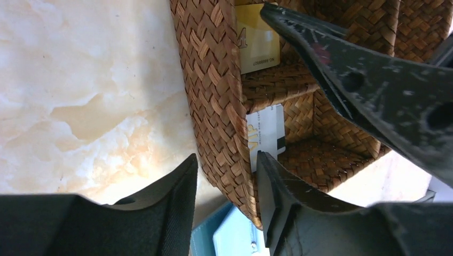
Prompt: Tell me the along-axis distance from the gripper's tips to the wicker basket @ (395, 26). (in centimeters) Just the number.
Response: 9.5

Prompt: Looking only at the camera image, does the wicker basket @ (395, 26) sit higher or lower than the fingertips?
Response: higher

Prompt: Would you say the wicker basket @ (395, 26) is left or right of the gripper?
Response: right

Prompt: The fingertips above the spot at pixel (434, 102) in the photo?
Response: no

